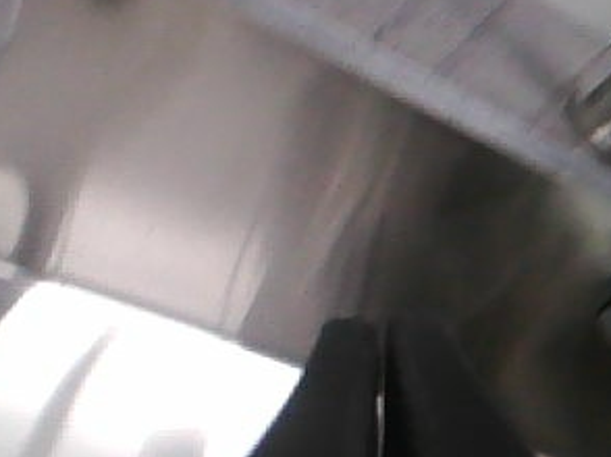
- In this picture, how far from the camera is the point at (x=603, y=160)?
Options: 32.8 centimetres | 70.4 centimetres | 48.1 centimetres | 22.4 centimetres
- 48.1 centimetres
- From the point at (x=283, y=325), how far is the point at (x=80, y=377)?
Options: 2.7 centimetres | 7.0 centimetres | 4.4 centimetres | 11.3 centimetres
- 11.3 centimetres
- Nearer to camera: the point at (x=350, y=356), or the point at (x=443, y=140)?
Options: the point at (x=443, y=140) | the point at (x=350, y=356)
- the point at (x=350, y=356)
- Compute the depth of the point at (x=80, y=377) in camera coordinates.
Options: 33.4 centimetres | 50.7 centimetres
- 50.7 centimetres
